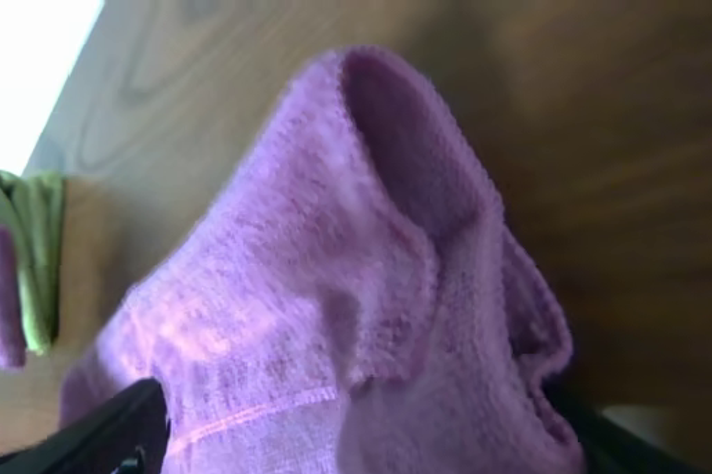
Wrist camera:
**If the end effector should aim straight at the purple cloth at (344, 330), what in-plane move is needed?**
The offset is 3 millimetres to the right and 9 millimetres up.

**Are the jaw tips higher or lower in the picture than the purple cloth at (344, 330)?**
In the picture, the jaw tips appear lower than the purple cloth at (344, 330).

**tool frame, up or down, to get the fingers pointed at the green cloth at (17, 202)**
For pointing at the green cloth at (17, 202), the required vertical shift in the gripper's frame is down.

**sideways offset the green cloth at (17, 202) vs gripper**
Just about 279 millimetres to the left.

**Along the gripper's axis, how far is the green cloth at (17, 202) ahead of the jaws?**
Approx. 300 millimetres.

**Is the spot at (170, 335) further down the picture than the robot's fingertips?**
No.

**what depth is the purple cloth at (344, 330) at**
Around 107 millimetres.

